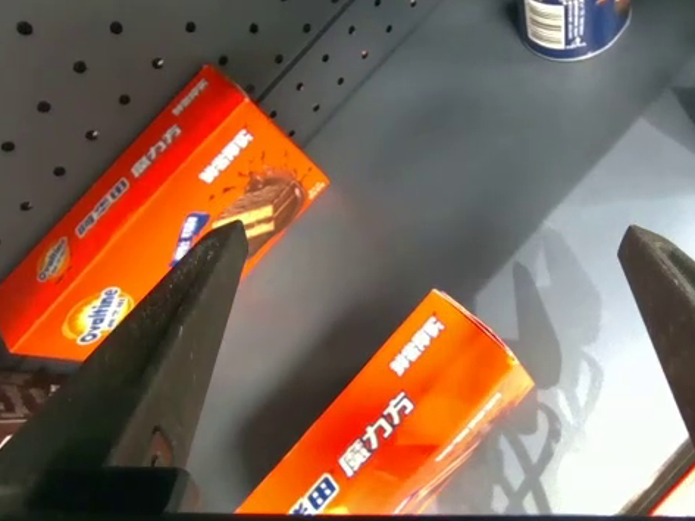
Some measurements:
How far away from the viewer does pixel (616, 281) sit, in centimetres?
24.1 cm

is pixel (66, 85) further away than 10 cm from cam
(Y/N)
Y

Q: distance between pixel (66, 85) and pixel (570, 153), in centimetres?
26.2 cm

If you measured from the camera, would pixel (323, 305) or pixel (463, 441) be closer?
pixel (463, 441)

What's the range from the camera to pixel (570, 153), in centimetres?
27.2 cm

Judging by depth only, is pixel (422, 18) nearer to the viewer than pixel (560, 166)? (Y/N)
N

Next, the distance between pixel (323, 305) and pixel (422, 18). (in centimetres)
21.5 cm

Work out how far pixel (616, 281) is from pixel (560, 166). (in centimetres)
7.5 cm

